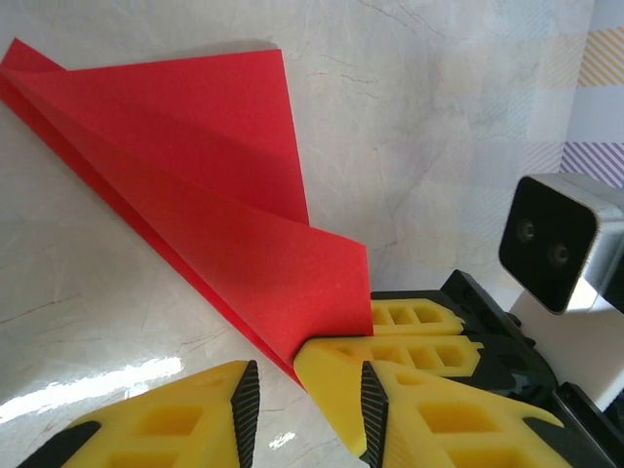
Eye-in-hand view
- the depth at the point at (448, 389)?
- I'd say 0.072 meters.
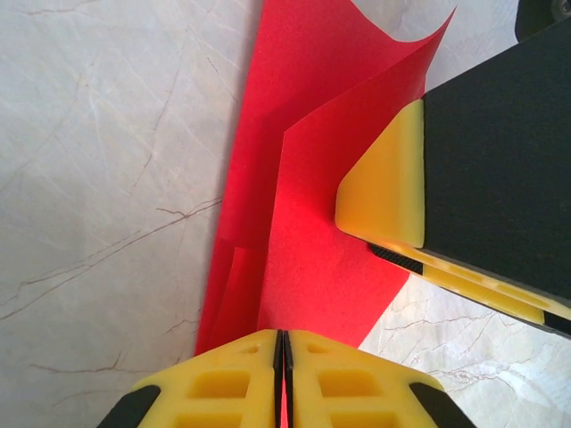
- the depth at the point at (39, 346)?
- I'd say 0.073 meters.
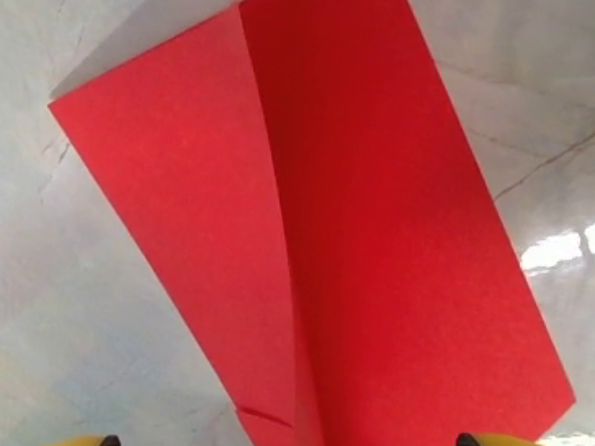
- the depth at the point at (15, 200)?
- I'd say 0.191 meters.
